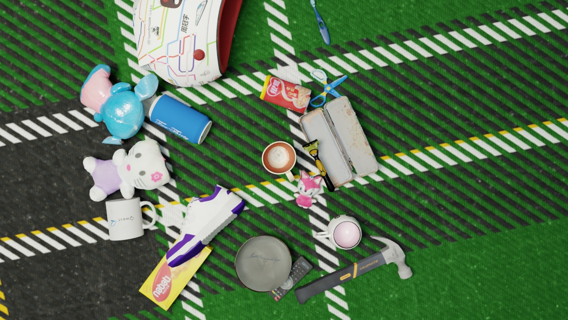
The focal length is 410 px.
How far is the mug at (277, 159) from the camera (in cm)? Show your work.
Edges: (289, 143), (289, 181)
Actual span across the view ~ 9.6 cm
Apparent span = 181 - 143 = 38 px
Depth = focal length * actual span / apparent span = 410 * 9.6 / 38 = 103.6 cm
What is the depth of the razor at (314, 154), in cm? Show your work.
Edges: (309, 141), (332, 191)
Actual span across the view ~ 14.3 cm
Apparent span = sqrt((332 - 309)**2 + (191 - 141)**2) = 55 px
Depth = focal length * actual span / apparent span = 410 * 14.3 / 55 = 106.6 cm
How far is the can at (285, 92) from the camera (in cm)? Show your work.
Edges: (263, 87), (309, 102)
Actual span across the view ~ 12.6 cm
Apparent span = sqrt((309 - 263)**2 + (102 - 87)**2) = 48 px
Depth = focal length * actual span / apparent span = 410 * 12.6 / 48 = 107.6 cm
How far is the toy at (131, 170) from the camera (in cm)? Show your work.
Edges: (89, 195), (169, 171)
Actual span across the view ~ 21.4 cm
Apparent span = sqrt((169 - 89)**2 + (195 - 171)**2) = 84 px
Depth = focal length * actual span / apparent span = 410 * 21.4 / 84 = 104.5 cm
